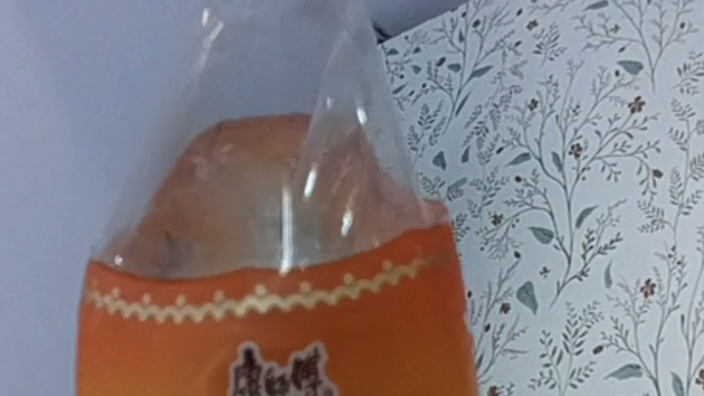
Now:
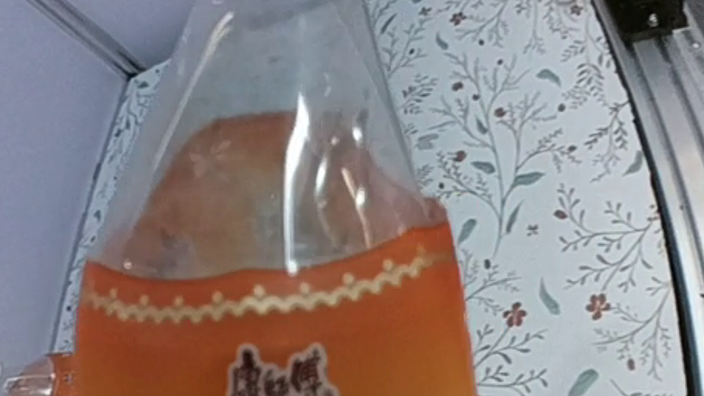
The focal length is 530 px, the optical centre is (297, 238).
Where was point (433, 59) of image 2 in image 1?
out of view
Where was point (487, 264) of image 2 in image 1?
out of view
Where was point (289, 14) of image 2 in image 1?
moved
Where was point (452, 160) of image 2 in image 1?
out of view
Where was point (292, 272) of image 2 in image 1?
moved
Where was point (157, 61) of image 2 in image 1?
[403, 28]
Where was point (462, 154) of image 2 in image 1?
out of view
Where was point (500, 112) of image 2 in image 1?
out of view
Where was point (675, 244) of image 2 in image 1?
out of view
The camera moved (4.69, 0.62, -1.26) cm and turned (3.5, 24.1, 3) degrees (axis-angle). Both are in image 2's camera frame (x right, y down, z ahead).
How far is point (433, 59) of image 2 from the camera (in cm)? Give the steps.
In image 1: out of view, so can't triangulate
Depth ≈ 51.0 cm
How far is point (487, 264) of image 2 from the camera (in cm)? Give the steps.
In image 1: out of view, so can't triangulate
Depth ≈ 39.3 cm
